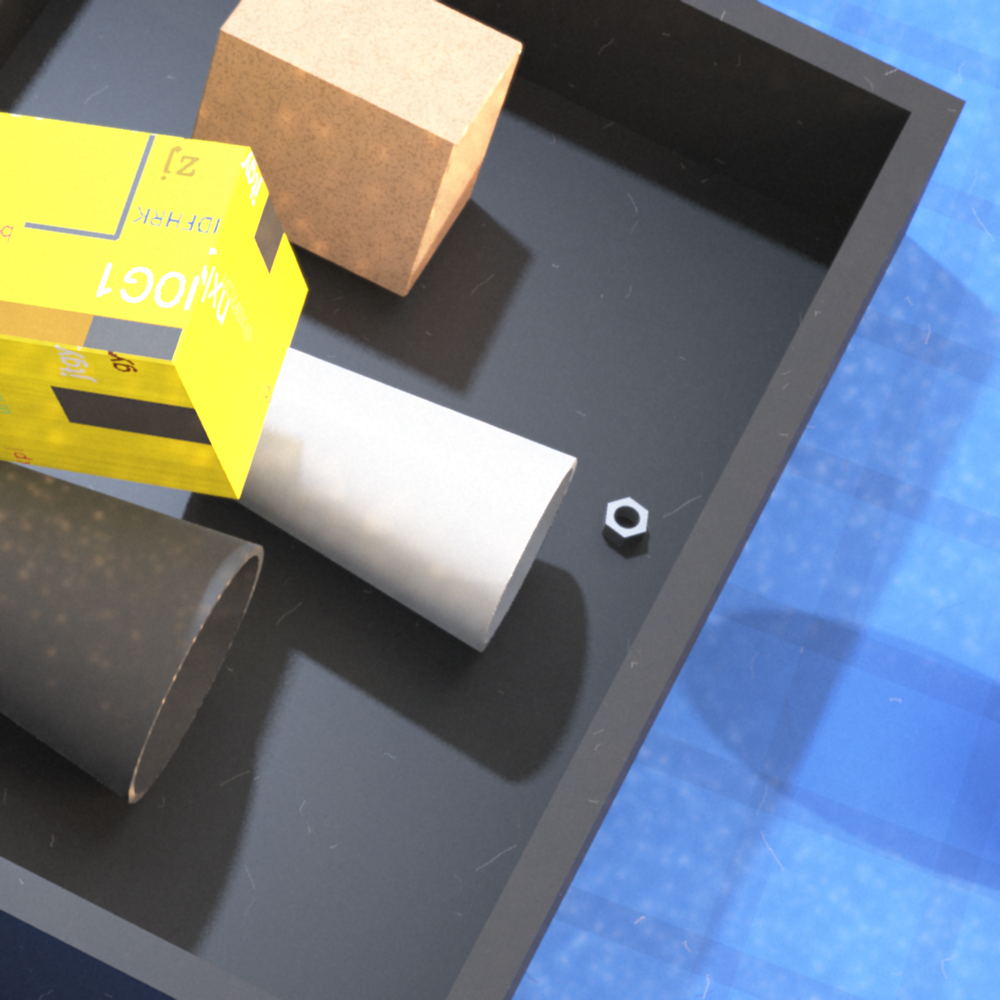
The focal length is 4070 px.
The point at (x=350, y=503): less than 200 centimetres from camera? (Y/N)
Y.
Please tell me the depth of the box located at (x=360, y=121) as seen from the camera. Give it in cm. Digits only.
126
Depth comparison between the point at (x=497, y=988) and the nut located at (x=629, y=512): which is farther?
nut located at (x=629, y=512)
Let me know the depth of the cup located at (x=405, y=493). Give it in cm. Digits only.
120
